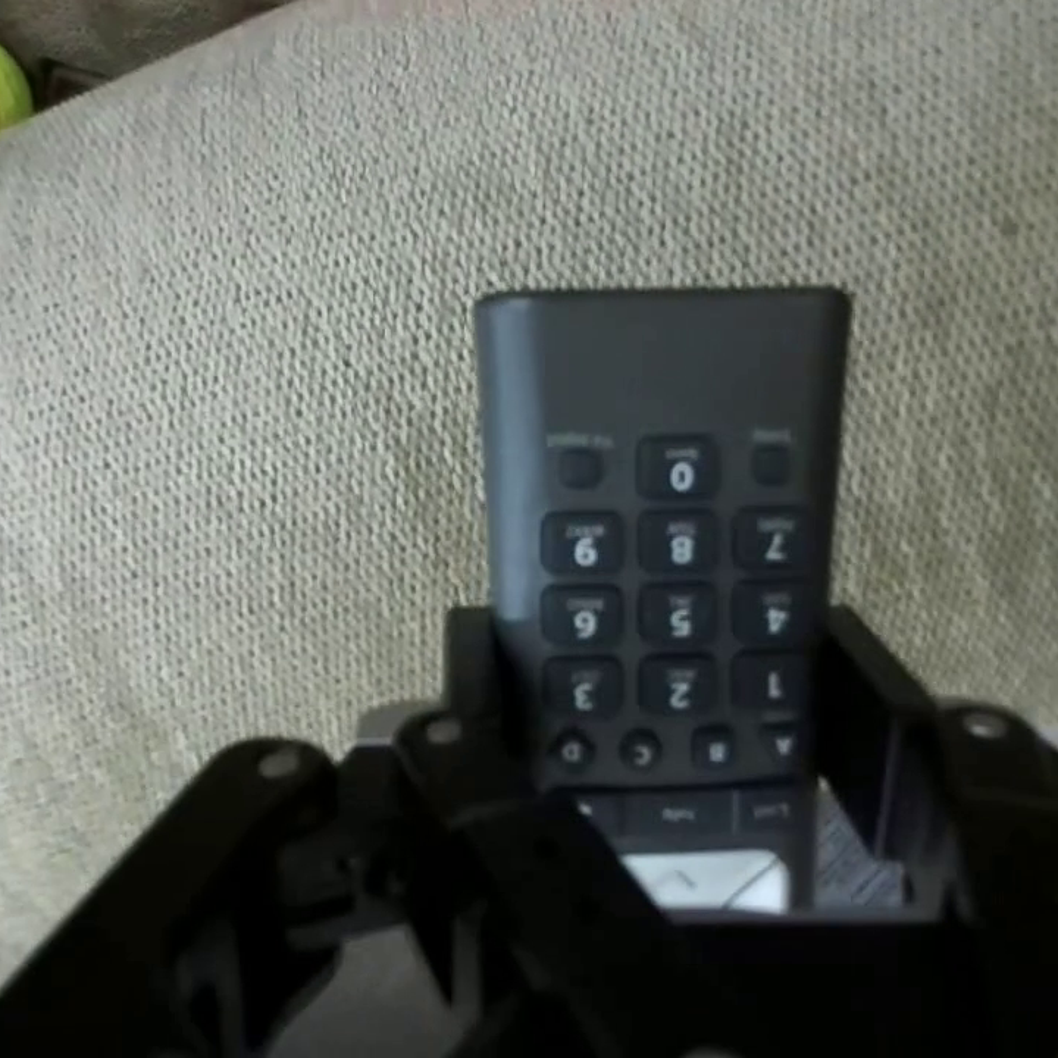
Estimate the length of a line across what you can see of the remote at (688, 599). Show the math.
Physical size: about 4.6 cm
Endpoints: (491, 599), (826, 599)
Size in the image = 826 - 491 = 335 px
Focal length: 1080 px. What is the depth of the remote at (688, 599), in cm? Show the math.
Depth = focal length * physical size / size in the image = 1080 * 4.6 / 335 = 14.8 cm
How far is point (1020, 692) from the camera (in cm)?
28.0
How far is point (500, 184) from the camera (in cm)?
25.3
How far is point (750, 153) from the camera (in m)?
0.24
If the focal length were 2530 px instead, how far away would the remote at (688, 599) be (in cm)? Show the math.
Depth = focal length * physical size / size in the image = 2530 * 4.6 / 335 = 34.7 cm
